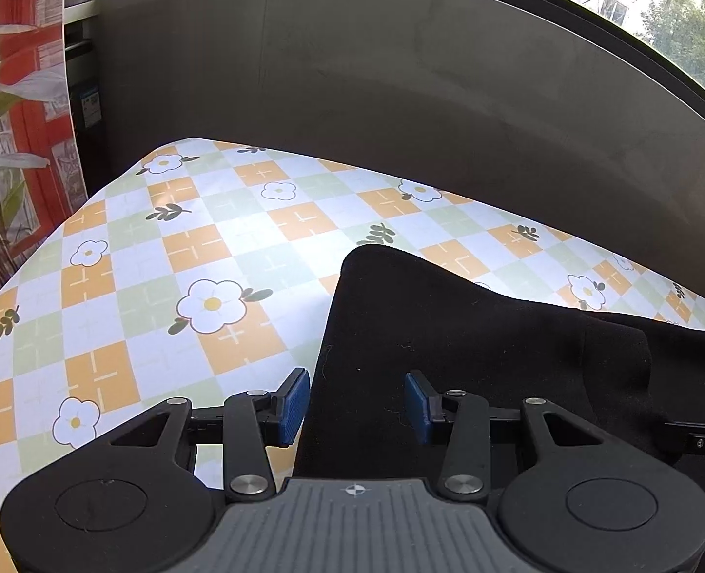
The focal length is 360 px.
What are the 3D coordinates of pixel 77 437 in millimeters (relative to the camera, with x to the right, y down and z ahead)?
(-171, 92, 163)

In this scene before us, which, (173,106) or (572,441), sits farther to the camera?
(173,106)

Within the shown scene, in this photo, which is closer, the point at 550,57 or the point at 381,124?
the point at 550,57

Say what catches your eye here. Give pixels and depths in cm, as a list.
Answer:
- flowery desk (168, 252): 28.1 cm

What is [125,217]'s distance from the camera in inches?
12.01

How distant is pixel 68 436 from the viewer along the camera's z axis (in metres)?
0.161

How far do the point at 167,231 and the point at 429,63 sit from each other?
0.524 metres

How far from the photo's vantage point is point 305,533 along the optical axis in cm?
4.7

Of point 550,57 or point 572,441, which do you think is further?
point 550,57

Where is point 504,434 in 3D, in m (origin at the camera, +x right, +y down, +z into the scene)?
(0.043, 0.042, 0.091)

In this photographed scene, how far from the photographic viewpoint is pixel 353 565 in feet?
0.134

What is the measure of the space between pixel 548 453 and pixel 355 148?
27.61 inches

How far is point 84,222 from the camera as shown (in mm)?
295

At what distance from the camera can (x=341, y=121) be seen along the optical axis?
2.169ft

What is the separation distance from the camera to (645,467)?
0.050 meters

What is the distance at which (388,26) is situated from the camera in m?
0.518

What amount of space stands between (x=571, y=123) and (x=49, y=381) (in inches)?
31.79

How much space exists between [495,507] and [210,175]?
409 millimetres
